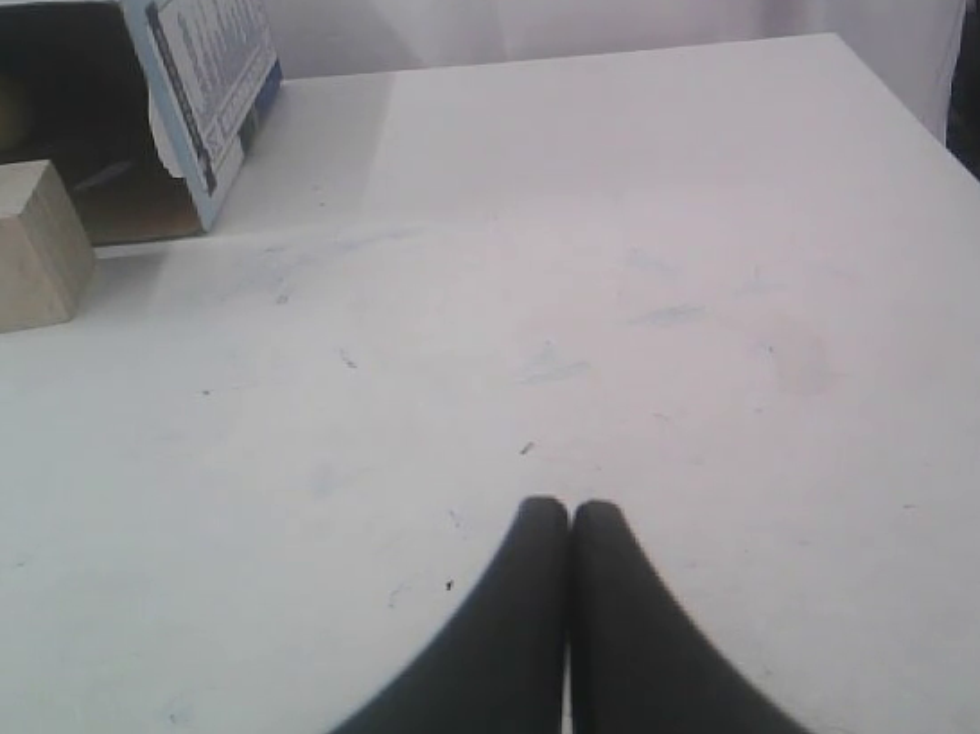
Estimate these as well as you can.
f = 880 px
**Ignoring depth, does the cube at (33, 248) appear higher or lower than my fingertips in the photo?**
higher

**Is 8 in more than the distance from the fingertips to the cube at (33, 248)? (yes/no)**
no

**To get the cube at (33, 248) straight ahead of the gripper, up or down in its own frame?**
down

